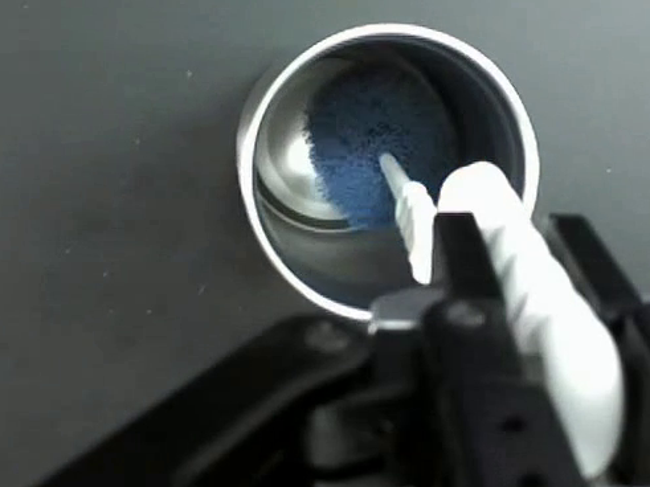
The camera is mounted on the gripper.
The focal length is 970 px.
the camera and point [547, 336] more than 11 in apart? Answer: No.
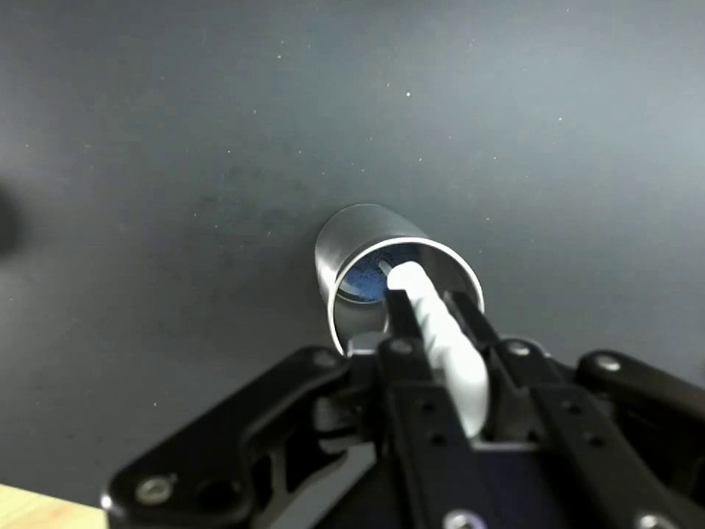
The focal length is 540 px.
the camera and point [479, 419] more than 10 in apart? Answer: No.
